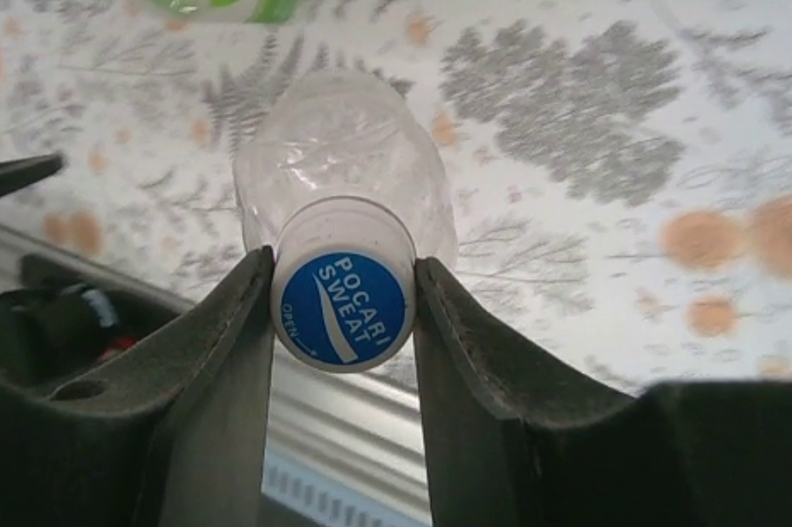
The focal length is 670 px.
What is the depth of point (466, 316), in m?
0.104
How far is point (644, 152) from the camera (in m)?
0.327
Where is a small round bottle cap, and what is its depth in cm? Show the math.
Position in the image: (343, 268)
Endpoints: (343, 198), (343, 372)
Size in the image = 372 - 198 = 174 px
Real size ≈ 3.6 cm
Depth = focal length × real size / size in the image = 670 × 3.6 / 174 = 13.9 cm
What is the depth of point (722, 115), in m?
0.307
